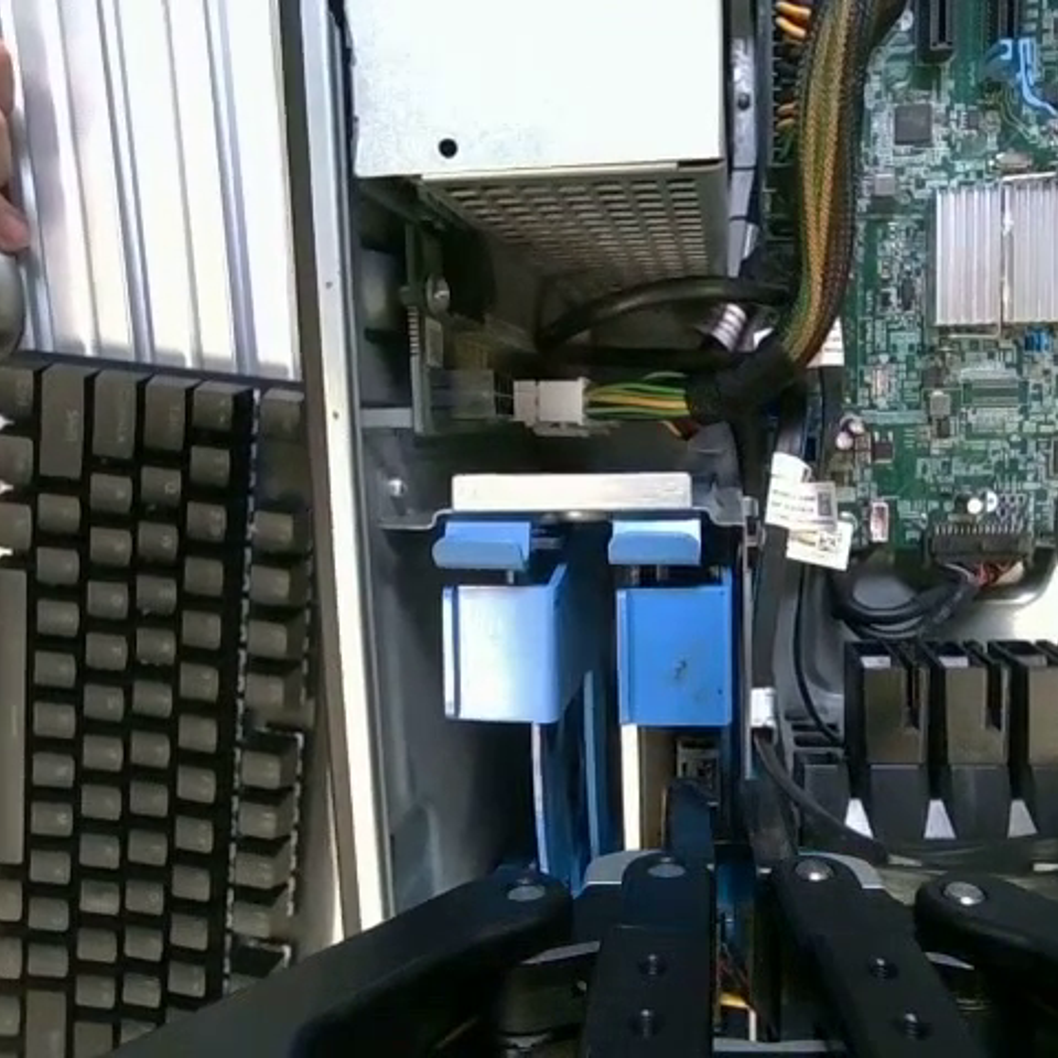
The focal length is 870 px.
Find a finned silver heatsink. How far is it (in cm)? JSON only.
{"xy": [1006, 236], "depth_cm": 27.1}
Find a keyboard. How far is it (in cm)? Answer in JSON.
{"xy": [150, 699], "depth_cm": 31.1}
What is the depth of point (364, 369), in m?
0.161
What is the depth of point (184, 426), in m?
0.297
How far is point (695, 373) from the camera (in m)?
0.229
